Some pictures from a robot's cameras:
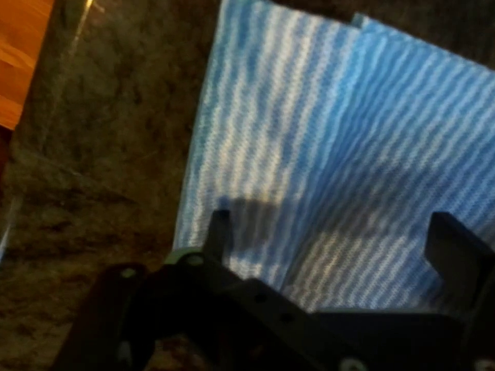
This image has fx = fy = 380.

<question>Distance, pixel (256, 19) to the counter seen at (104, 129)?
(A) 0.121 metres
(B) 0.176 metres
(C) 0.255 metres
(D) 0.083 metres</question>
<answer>(D) 0.083 metres</answer>
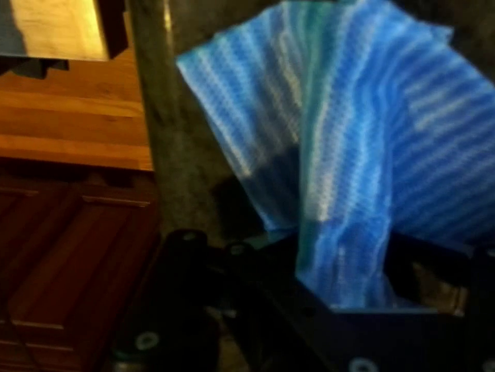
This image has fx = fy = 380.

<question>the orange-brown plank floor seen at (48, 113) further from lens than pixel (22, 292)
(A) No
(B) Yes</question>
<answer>(B) Yes</answer>
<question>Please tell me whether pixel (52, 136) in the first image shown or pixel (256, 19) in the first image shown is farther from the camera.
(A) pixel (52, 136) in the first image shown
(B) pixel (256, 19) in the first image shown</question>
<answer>(A) pixel (52, 136) in the first image shown</answer>
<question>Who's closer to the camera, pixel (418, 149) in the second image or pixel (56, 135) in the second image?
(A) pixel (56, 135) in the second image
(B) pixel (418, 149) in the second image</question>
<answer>(B) pixel (418, 149) in the second image</answer>
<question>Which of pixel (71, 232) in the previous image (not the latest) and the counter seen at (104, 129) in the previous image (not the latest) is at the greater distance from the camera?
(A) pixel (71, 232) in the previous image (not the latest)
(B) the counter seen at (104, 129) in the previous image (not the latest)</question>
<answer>(A) pixel (71, 232) in the previous image (not the latest)</answer>
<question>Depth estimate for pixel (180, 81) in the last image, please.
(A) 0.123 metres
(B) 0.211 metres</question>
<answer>(A) 0.123 metres</answer>
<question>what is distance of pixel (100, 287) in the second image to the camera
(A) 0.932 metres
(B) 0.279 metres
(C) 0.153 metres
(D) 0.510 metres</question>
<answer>(A) 0.932 metres</answer>
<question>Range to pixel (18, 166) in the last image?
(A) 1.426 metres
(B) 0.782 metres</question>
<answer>(A) 1.426 metres</answer>
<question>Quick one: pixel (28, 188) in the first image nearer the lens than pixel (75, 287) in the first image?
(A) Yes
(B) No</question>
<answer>(A) Yes</answer>
